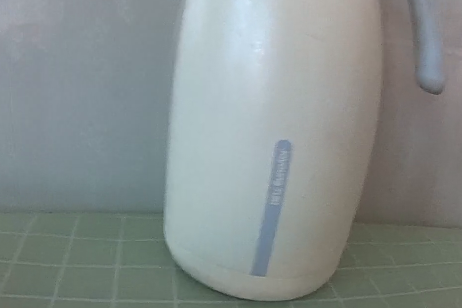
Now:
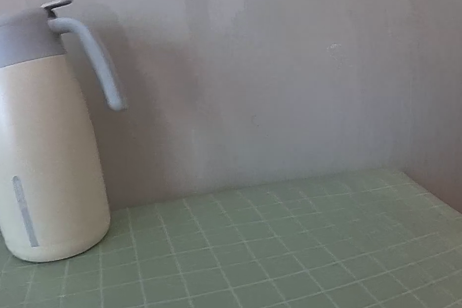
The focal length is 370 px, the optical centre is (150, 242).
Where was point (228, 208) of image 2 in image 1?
[451, 256]
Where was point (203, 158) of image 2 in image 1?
[417, 178]
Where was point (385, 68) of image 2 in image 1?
out of view
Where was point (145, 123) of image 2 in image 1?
hidden
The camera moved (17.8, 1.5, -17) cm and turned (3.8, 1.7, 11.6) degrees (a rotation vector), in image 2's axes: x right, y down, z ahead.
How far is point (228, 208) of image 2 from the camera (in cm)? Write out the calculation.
In image 1: (451, 256)
Lens distortion: too large to triangulate
Depth ~ 43.9 cm
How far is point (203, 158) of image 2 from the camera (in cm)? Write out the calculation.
In image 1: (417, 178)
Lens distortion: too large to triangulate
Depth ~ 48.8 cm
